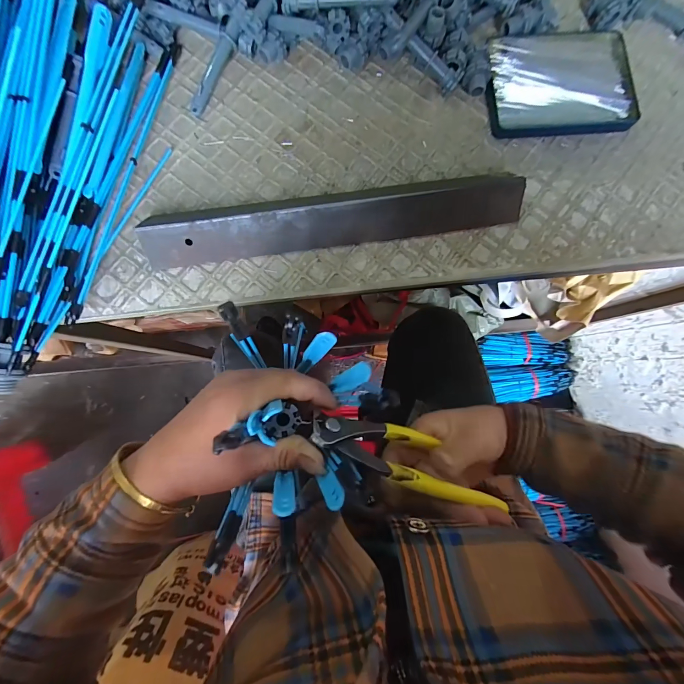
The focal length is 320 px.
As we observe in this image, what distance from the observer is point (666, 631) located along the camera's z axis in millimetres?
140

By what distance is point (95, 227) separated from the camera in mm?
265

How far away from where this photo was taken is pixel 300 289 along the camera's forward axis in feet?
0.905

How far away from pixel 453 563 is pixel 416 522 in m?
0.027

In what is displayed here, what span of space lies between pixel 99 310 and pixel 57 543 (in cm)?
16.8

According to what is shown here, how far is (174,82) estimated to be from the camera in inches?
11.58

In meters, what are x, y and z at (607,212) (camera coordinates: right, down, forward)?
(0.238, -0.117, 0.288)

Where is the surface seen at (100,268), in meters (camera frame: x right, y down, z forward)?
(-0.204, -0.062, 0.271)

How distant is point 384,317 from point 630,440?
0.744m

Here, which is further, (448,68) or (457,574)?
(448,68)

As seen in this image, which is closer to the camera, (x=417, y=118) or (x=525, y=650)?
(x=525, y=650)

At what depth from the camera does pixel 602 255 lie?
0.282 meters

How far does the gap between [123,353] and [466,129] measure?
0.931 metres

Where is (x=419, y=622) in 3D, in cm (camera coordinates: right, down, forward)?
(3.8, 13.7, 15.6)

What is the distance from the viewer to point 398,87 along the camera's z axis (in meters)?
0.299

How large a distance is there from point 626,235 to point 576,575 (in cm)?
28.0

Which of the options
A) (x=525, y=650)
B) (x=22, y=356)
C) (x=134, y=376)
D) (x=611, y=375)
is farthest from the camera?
(x=134, y=376)

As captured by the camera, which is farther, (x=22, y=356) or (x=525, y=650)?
(x=22, y=356)

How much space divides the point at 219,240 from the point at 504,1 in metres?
0.332

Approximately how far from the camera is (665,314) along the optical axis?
71.5 centimetres

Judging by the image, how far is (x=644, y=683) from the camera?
0.125 m

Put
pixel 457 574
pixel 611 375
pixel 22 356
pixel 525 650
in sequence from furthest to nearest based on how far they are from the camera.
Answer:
pixel 611 375
pixel 22 356
pixel 457 574
pixel 525 650

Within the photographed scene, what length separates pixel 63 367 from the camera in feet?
2.883
